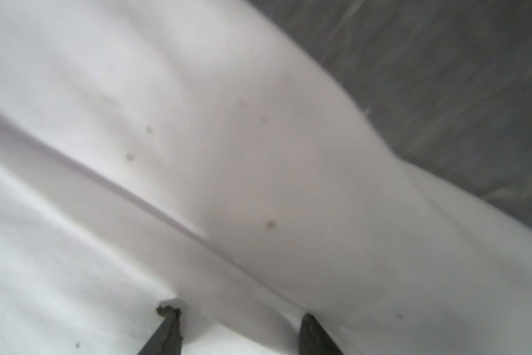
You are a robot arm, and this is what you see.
State the gripper-frame displacement from the fingertips to the white cloth at (95,93).

5.1 centimeters left, 8.0 centimeters up and 1.9 centimeters forward from the fingertips.

